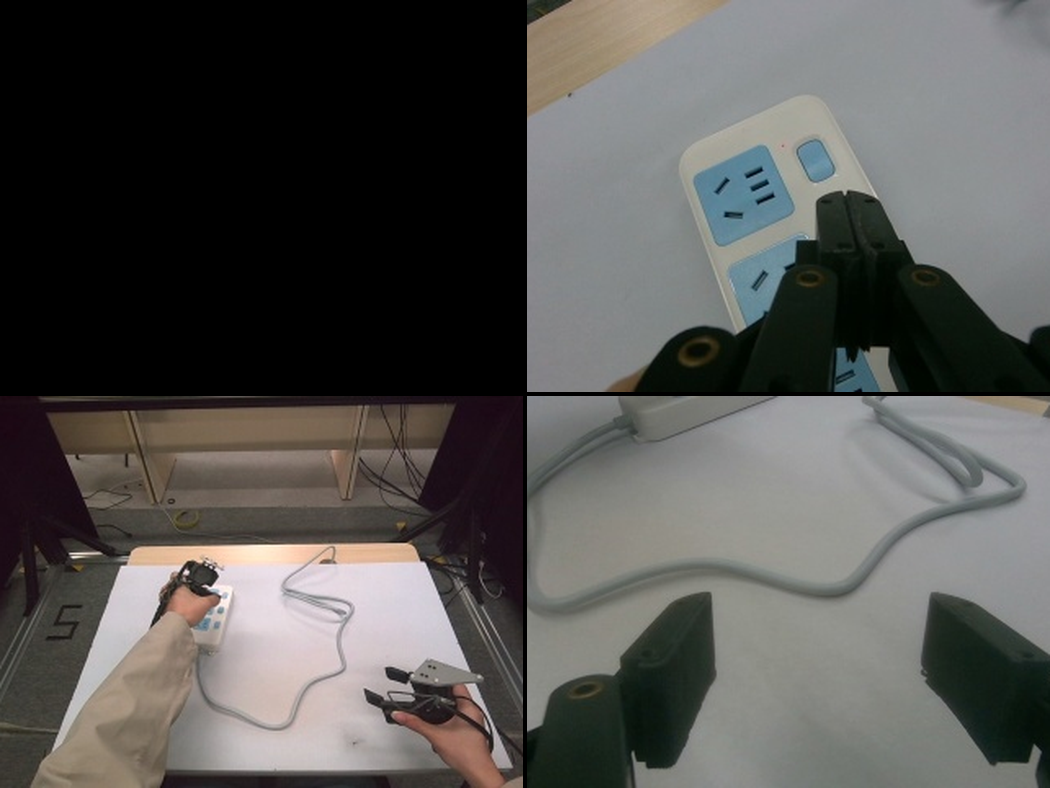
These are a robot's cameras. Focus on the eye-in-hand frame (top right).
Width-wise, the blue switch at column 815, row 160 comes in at 0.5 inches.
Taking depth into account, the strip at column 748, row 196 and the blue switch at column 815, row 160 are 1.2 inches apart.
